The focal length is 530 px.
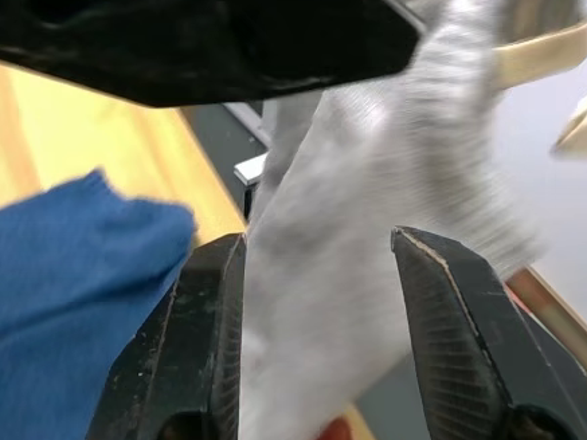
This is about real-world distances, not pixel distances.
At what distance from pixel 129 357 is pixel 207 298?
0.01 m

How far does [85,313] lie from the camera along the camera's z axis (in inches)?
9.96

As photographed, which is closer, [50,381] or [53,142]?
[50,381]

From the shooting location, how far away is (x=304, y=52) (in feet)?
0.22

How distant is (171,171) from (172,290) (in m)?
0.27

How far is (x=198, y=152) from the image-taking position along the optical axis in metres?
0.35

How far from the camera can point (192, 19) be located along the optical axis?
6.0 cm

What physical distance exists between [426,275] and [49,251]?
0.790 feet

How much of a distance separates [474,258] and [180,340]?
0.04 metres

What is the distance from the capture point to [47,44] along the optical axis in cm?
5.9

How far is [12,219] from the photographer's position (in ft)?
0.92

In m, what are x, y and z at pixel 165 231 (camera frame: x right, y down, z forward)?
(-0.071, 0.006, 0.290)

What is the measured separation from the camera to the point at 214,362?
6.4 cm

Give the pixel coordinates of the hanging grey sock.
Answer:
(372, 236)

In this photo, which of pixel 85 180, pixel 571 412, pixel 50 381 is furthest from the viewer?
pixel 85 180

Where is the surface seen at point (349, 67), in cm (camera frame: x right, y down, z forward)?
(0.8, -2.1, 7.1)

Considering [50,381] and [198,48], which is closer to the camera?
[198,48]

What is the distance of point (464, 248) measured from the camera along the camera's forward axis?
8.5 centimetres
